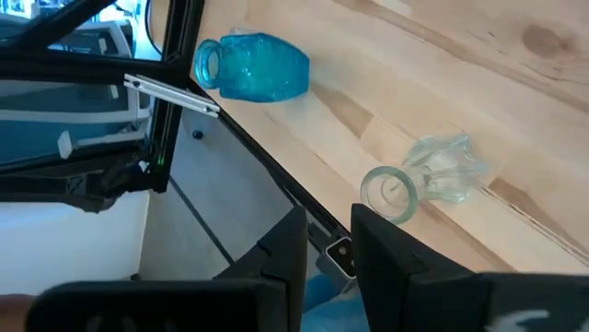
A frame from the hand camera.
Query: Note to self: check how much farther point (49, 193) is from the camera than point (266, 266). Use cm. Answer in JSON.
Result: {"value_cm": 44.5}
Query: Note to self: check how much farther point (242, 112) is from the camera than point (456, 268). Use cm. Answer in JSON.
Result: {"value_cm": 39.9}
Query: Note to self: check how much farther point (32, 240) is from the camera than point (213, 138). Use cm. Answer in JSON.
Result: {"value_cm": 46.6}
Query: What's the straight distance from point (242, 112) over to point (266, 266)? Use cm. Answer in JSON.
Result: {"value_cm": 42.1}
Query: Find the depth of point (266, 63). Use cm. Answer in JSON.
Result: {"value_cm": 29.7}
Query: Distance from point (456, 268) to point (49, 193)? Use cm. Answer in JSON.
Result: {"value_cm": 64.5}
